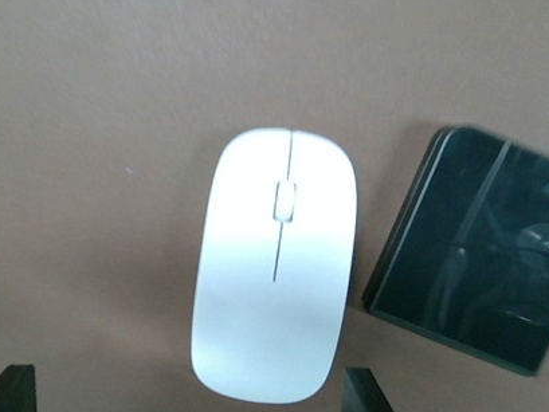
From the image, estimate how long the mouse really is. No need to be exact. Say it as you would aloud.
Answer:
eleven centimetres
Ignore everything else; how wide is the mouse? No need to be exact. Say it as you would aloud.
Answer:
six centimetres
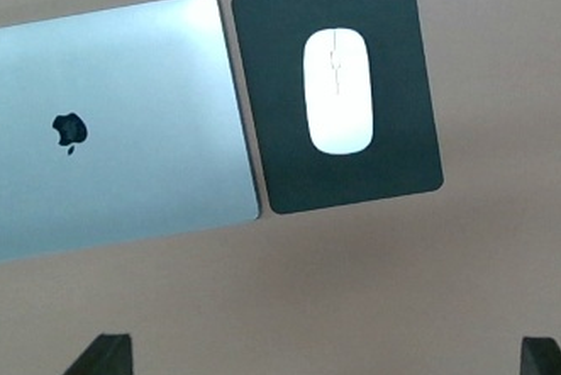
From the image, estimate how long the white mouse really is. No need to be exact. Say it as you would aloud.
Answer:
eleven centimetres
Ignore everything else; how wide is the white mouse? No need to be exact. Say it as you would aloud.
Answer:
six centimetres
